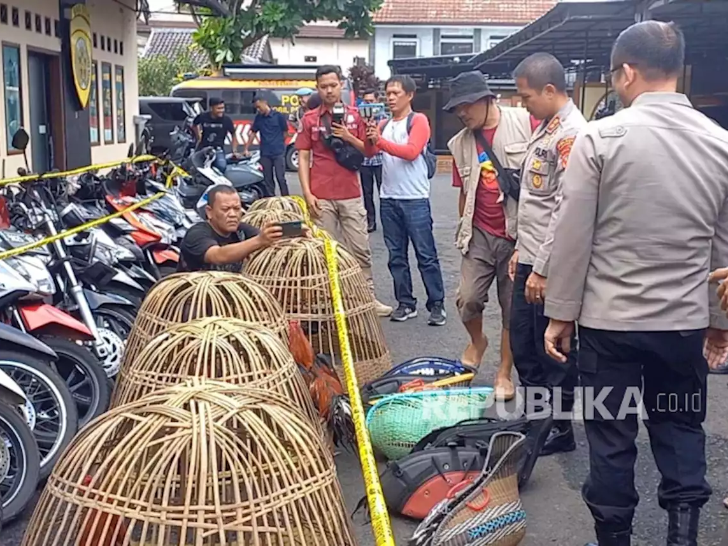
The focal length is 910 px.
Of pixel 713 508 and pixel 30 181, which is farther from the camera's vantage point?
pixel 30 181

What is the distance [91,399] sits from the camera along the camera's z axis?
4.32 meters

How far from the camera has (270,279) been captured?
4885 millimetres

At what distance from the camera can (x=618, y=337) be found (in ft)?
10.1

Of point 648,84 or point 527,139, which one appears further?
point 527,139

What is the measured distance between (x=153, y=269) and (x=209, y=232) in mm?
1831

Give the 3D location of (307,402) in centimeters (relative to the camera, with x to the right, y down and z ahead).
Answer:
(-21, 47, 335)

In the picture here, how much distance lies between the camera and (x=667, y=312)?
3.03 meters

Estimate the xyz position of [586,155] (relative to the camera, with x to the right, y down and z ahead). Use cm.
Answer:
(73, -39, 300)

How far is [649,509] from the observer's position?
389cm

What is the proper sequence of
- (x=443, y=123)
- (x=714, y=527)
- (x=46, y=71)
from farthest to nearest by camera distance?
(x=443, y=123) > (x=46, y=71) > (x=714, y=527)

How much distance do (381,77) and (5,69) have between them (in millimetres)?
25039

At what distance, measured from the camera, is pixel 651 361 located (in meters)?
3.14

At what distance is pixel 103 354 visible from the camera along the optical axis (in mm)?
4803

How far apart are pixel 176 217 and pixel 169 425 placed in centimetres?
560

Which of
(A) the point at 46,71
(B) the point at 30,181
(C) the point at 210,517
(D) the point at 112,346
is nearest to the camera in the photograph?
(C) the point at 210,517

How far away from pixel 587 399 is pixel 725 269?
78 cm

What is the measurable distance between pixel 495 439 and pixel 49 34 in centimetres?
1013

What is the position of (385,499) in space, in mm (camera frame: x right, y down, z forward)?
(86, 924, 3728)

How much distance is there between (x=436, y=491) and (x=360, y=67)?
35.0 ft

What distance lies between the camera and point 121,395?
3.20 m

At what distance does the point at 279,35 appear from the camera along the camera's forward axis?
756 inches

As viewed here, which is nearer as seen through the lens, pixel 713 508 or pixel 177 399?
pixel 177 399
